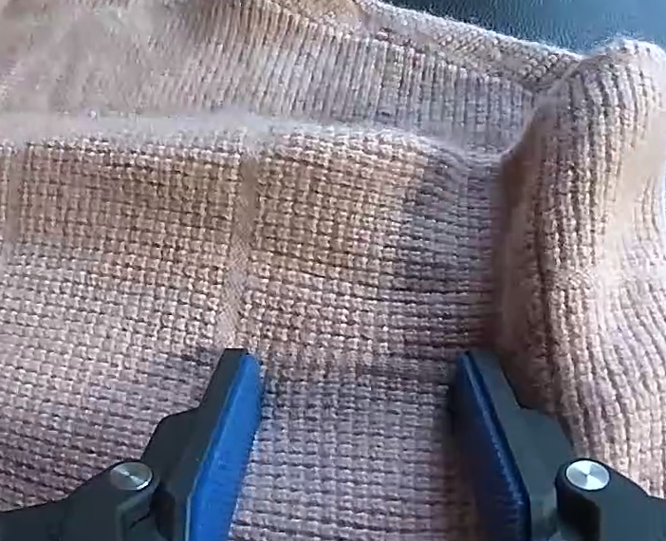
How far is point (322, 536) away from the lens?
0.10 metres

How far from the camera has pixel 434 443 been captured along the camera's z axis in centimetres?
10.8

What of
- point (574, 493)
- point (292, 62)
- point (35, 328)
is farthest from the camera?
point (292, 62)

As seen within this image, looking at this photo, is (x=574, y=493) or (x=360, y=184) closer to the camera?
(x=574, y=493)

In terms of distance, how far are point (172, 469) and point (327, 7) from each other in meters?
0.17

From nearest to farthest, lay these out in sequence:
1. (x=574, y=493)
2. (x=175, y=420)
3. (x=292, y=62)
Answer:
(x=574, y=493)
(x=175, y=420)
(x=292, y=62)

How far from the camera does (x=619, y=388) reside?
0.312ft

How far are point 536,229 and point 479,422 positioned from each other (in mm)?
42

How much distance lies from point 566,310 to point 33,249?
12.3 cm

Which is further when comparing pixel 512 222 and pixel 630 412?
pixel 512 222

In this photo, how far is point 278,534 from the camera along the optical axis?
0.327 feet

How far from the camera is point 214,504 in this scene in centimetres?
8.3

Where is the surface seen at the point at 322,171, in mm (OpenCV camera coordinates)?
(-3, -23, 132)

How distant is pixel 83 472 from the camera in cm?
10.5

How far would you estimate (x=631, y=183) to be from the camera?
0.11 meters

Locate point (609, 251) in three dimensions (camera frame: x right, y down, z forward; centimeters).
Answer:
(5.6, -0.3, 10.9)

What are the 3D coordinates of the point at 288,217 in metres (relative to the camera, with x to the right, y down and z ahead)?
(-0.010, -0.012, 0.131)

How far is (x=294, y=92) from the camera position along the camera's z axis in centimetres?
17.8

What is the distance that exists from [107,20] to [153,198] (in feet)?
0.43

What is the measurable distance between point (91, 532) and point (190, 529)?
0.01m

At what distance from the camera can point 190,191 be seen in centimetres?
13.2

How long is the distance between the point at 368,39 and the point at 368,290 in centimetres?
10.3

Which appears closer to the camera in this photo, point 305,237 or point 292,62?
point 305,237
